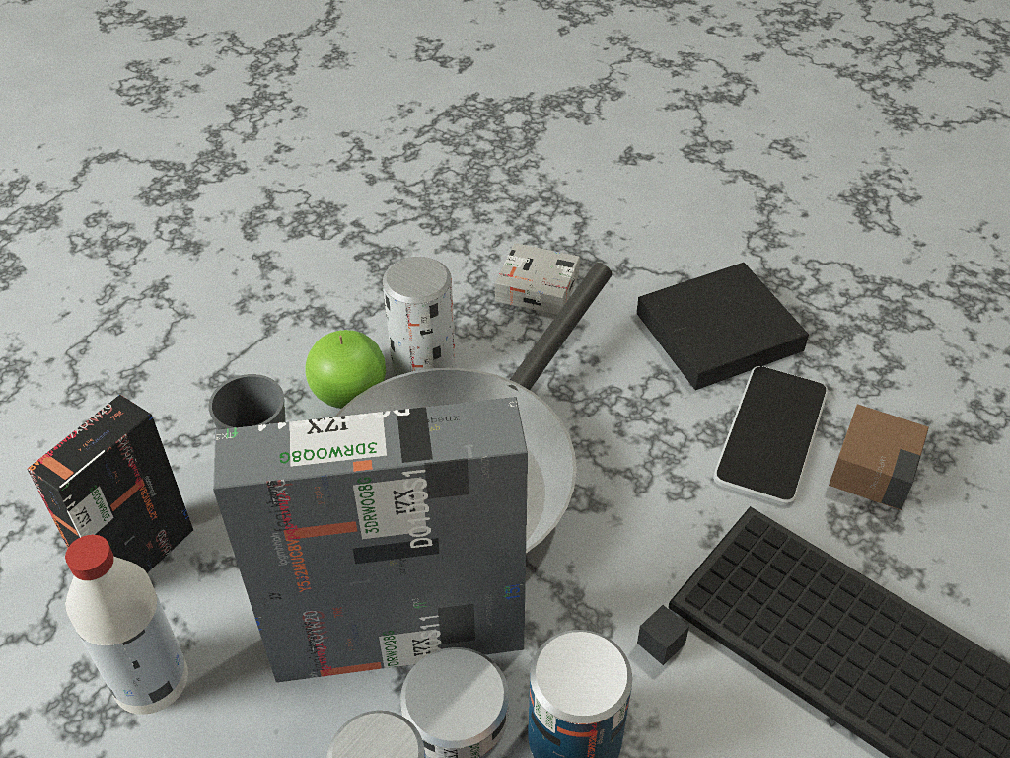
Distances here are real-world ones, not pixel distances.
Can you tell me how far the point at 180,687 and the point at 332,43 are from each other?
3.213 feet

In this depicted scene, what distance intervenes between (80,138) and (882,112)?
1.03 metres

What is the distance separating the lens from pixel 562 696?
797 millimetres

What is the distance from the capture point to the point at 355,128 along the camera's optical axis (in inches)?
56.76

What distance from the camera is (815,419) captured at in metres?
1.10

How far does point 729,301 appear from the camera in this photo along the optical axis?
46.76 inches

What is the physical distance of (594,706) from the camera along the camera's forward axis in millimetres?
792

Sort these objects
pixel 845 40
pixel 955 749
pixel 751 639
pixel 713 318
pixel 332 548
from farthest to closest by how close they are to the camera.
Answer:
pixel 845 40, pixel 713 318, pixel 751 639, pixel 955 749, pixel 332 548

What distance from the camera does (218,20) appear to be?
162.0 cm

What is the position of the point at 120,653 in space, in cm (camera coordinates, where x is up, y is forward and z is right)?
(-20.4, 83.5, -28.5)

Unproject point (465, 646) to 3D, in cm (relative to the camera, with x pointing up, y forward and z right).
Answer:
(-22.0, 92.5, -3.3)

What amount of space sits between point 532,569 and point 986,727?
386mm

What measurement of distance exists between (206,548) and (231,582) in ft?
0.15

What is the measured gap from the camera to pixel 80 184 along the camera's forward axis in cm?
136.7

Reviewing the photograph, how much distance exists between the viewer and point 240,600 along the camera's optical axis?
976 mm

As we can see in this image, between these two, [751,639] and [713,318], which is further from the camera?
[713,318]

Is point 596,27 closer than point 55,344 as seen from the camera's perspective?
No
